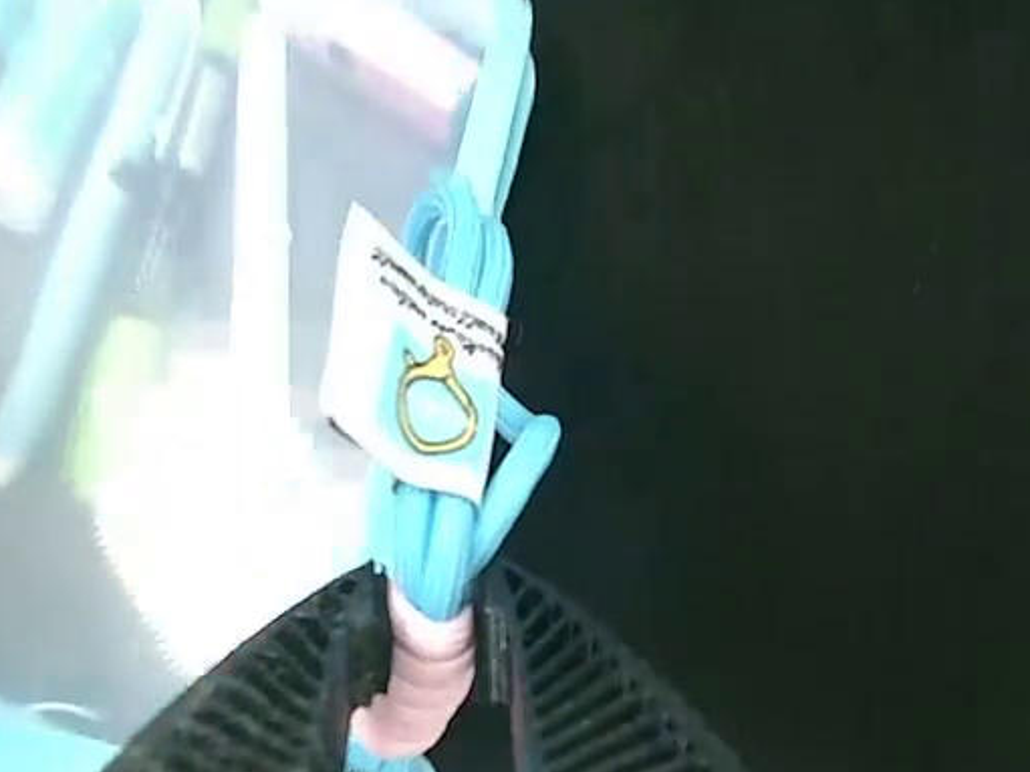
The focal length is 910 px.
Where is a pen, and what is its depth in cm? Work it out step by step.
Position in the image: (156, 73)
Edges: (61, 230), (115, 249)
Span in the image = √((115 - 61)² + (249 - 230)²) = 57 px
Actual span ≈ 1.4 cm
Distance from the camera = focal length × actual span / span in the image = 910 × 1.4 / 57 = 22.4 cm
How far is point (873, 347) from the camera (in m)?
0.27
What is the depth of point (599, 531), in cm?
26.1
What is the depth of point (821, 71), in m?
0.27
